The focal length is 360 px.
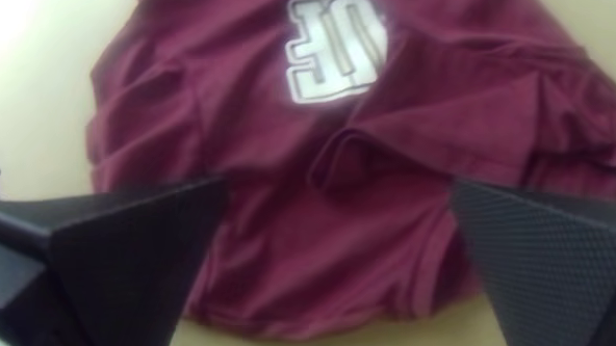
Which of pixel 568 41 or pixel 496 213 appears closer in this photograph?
pixel 496 213

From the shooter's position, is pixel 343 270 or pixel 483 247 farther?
pixel 343 270

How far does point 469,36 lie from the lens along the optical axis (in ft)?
0.761

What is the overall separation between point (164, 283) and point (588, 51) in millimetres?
367

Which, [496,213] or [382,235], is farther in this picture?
[382,235]

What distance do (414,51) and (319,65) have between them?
0.066m

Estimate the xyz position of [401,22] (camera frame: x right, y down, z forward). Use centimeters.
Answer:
(6.7, -10.7, 23.4)

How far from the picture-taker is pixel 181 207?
0.281 feet

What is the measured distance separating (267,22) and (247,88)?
60 millimetres

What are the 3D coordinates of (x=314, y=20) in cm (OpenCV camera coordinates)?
(0.4, -11.2, 24.5)

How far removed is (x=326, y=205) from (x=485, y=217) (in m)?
0.132

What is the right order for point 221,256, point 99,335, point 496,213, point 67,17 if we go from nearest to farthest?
point 99,335 → point 496,213 → point 221,256 → point 67,17

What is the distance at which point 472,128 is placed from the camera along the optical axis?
214 mm

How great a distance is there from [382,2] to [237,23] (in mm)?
110

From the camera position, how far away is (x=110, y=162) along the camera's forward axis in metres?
0.185

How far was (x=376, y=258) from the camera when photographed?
0.207 meters

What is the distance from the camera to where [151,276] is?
75mm

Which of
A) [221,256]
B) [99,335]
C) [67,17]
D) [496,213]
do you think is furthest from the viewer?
[67,17]

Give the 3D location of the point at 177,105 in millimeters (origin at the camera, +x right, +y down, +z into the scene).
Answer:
(-80, -38, 206)

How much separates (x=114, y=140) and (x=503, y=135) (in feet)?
0.808

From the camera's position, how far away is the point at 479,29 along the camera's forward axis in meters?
0.240

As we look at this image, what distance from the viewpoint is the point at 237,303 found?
19.6cm

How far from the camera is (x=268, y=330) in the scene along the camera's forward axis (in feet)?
0.640
